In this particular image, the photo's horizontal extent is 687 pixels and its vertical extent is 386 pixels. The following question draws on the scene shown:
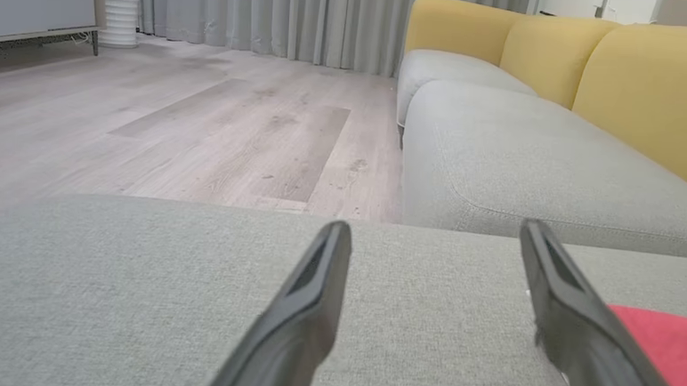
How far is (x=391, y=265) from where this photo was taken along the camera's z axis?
345 millimetres

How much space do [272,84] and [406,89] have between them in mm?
1087

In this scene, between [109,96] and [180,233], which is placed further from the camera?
[109,96]

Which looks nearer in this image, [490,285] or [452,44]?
[490,285]

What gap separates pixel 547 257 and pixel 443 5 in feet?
9.353

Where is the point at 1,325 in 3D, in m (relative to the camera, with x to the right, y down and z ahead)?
(-0.184, 0.072, 0.268)

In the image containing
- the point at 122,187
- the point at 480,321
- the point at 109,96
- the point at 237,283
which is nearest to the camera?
the point at 480,321

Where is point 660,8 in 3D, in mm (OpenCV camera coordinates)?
(1249, -746, 1513)

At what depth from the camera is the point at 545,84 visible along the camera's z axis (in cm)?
176.7

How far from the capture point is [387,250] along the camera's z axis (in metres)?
0.371

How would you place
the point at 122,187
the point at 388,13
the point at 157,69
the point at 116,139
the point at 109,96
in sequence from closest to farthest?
1. the point at 122,187
2. the point at 116,139
3. the point at 109,96
4. the point at 157,69
5. the point at 388,13

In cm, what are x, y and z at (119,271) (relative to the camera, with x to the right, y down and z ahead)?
(-14.6, 5.2, 31.8)

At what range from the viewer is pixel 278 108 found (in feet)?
7.287

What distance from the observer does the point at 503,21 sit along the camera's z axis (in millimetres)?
2519

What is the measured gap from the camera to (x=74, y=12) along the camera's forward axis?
2483mm

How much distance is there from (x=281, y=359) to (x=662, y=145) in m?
1.188

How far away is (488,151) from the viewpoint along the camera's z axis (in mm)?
741

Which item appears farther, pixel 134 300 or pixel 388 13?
pixel 388 13

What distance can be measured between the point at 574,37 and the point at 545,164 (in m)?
1.204

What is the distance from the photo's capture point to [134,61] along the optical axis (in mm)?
2745

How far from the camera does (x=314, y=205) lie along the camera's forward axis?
1.279 meters

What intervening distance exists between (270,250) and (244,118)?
5.578ft

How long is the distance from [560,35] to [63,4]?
2.383 meters
